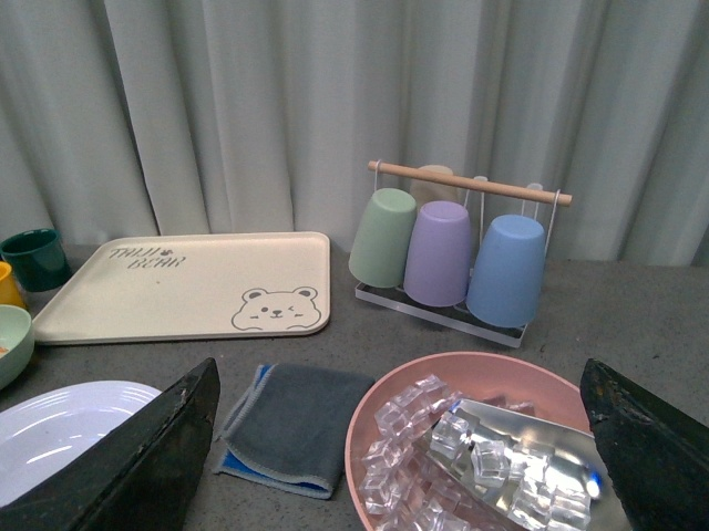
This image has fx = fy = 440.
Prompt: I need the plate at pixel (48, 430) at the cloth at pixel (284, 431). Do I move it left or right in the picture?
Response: right

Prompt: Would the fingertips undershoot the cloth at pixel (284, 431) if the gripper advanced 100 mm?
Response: yes

